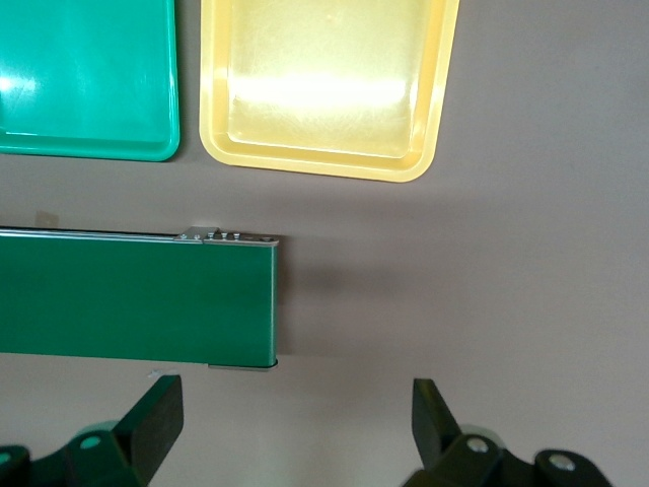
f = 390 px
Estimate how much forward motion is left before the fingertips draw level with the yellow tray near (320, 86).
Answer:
311 mm
